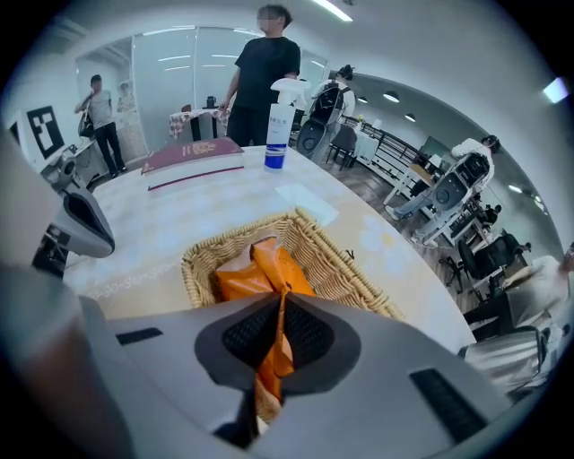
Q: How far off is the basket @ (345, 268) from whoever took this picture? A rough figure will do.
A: Depth: 12 centimetres.
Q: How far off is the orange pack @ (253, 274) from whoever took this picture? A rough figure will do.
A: Depth: 12 centimetres.
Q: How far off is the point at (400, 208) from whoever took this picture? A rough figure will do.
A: Depth: 163 centimetres.
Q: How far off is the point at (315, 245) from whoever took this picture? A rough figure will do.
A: Depth: 14 centimetres.
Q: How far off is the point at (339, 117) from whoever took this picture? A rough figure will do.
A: Depth: 128 centimetres.
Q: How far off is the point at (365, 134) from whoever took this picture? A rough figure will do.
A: Depth: 203 centimetres.
